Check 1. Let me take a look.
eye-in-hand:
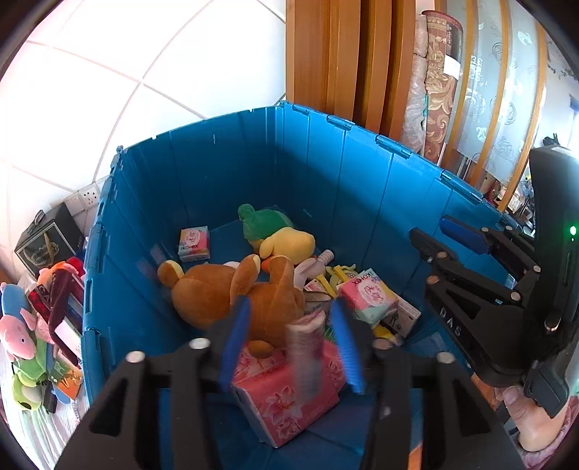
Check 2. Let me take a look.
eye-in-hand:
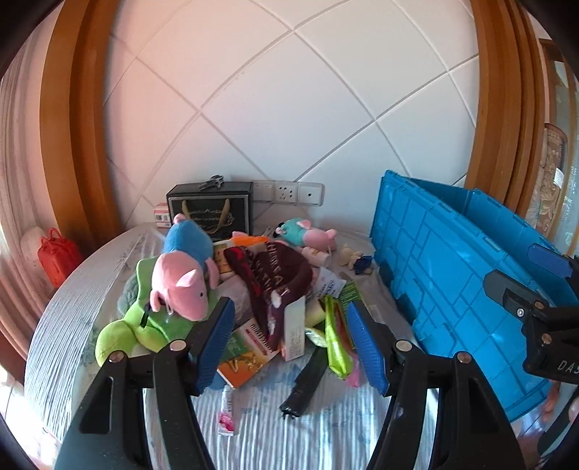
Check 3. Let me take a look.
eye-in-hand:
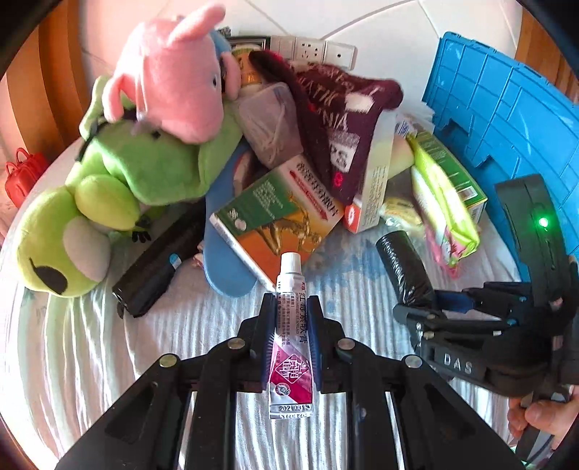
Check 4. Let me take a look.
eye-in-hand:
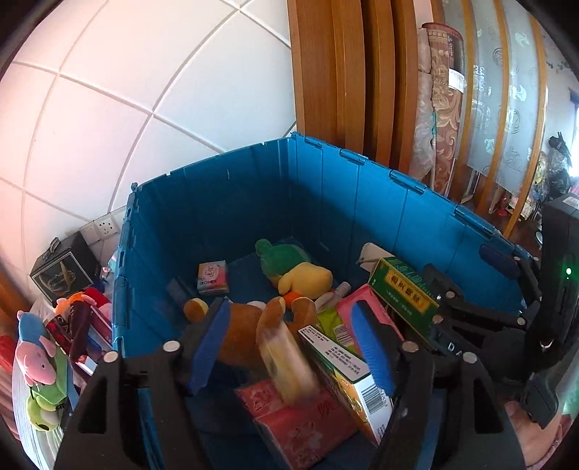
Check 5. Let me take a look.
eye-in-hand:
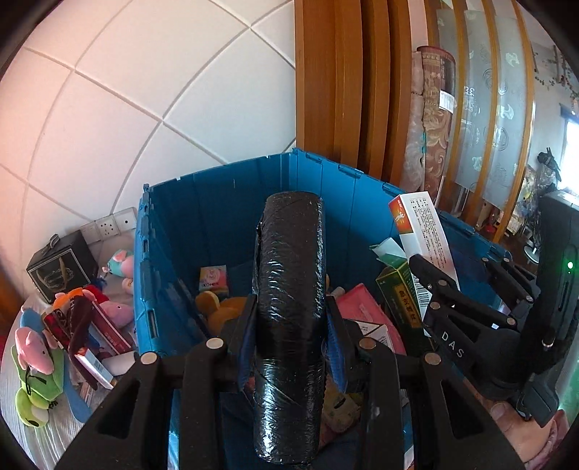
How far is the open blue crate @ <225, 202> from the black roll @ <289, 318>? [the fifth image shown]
46.9 centimeters
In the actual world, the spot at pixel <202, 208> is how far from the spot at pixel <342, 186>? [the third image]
13.5 centimeters
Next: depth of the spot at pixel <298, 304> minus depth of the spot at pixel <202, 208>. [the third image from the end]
-9.8 centimeters
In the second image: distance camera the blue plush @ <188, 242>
34.7 centimeters
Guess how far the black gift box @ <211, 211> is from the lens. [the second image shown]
63.8 centimeters
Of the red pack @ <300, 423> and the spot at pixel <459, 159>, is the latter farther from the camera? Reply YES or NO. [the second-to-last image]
YES
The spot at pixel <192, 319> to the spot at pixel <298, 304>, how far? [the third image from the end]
10.8 centimeters
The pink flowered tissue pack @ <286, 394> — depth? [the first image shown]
20.1 centimeters
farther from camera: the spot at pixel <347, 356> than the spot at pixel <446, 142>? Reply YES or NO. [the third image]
NO
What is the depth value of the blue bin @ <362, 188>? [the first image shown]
33.9 centimeters
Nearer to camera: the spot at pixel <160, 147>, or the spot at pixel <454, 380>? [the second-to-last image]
the spot at pixel <454, 380>
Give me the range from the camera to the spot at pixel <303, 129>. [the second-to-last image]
59.0 centimeters
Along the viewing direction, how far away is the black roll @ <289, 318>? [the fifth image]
10.1 centimeters
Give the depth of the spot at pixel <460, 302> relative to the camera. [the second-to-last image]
9.8 centimeters
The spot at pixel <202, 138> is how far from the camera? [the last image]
60.3 centimeters
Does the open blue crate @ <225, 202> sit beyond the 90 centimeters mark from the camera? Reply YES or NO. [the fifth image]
NO
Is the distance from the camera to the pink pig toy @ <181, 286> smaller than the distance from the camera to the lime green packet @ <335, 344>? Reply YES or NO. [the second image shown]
YES
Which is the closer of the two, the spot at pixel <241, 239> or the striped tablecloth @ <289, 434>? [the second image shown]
the striped tablecloth @ <289, 434>
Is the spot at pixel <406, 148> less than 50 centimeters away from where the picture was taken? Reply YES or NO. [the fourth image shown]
NO
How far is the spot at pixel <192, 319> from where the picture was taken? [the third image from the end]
16.8 centimeters
